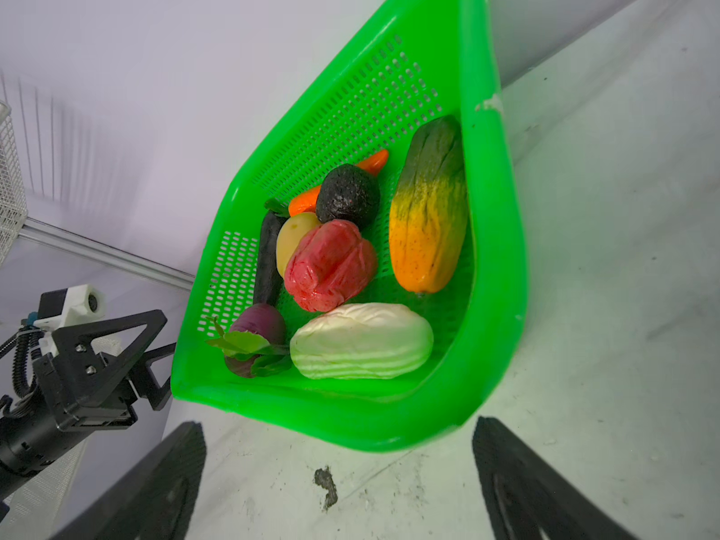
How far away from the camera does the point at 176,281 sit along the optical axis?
0.69 metres

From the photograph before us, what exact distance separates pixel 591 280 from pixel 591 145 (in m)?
0.08

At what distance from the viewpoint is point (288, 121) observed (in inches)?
11.69

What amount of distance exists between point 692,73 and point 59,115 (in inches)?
21.14

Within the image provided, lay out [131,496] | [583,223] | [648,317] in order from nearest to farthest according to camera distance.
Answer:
[131,496] < [648,317] < [583,223]

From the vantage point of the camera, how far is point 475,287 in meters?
0.10

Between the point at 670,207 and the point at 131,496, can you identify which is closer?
the point at 131,496

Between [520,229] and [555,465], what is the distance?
0.382 feet

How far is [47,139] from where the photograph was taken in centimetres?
34.8

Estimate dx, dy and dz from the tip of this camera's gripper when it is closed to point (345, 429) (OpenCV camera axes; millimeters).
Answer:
(3, 9, 21)

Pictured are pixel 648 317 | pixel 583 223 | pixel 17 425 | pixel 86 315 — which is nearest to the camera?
pixel 648 317

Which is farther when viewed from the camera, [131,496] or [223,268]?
[223,268]

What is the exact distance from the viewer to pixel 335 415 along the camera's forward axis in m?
0.12

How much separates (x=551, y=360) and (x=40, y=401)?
38.4cm

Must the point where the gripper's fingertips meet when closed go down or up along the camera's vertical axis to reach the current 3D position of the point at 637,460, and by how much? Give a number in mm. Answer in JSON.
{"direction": "down", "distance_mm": 24}

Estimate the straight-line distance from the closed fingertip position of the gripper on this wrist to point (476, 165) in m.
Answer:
0.10

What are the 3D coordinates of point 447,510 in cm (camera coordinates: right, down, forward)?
(4.8, 12.5, 17.7)

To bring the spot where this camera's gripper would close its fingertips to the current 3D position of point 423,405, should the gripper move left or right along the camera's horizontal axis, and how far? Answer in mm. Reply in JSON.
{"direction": "right", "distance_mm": 29}

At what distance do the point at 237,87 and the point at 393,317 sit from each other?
0.25 meters

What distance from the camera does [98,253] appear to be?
1.949 feet

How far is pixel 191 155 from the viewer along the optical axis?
1.181 ft

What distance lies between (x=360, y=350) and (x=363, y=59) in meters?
0.21

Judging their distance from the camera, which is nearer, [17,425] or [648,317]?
[648,317]

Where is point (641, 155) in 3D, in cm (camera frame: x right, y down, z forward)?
(14.3, -5.5, 16.6)

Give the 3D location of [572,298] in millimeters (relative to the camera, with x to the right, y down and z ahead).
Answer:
(108, 13, 167)

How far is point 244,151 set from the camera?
349mm

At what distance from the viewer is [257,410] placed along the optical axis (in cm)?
16.5
